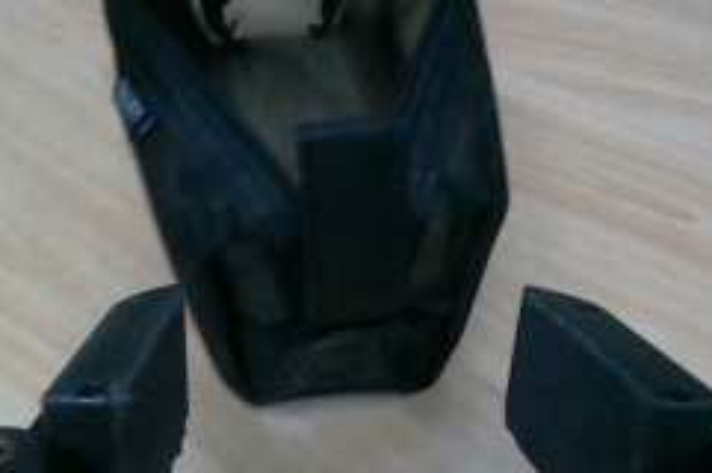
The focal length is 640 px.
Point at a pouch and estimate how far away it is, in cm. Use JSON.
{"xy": [314, 137], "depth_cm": 10.7}
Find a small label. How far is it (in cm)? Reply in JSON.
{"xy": [137, 116], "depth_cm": 14.0}
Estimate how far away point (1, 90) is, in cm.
28.3
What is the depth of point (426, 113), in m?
0.129
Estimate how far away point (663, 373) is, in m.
0.073
